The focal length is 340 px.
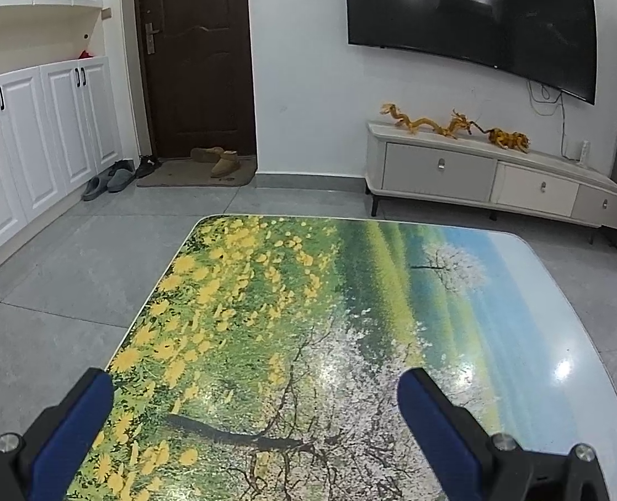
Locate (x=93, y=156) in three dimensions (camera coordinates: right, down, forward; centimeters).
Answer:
(-140.7, -65.8, 187.6)

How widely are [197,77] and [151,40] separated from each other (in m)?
0.497

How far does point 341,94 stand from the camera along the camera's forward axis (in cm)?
162.6

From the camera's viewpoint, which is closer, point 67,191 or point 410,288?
point 410,288

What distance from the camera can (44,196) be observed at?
145.3 cm

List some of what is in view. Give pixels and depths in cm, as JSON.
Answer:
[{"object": "worktop", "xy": [317, 341], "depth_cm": 33.4}]

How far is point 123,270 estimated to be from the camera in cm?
119.4

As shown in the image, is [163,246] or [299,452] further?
[163,246]

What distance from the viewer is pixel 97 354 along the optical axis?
0.822m

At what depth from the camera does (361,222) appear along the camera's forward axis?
0.554 m

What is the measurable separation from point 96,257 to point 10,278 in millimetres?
465

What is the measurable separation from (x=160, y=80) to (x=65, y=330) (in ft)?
6.659

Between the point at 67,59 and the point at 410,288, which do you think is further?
the point at 67,59

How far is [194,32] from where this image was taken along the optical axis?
6.431ft

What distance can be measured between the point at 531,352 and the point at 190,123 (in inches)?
99.88

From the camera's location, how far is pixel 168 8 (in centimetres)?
185.2

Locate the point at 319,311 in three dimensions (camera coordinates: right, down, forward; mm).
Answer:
(13, 67, 373)

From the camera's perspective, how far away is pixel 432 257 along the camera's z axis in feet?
1.552
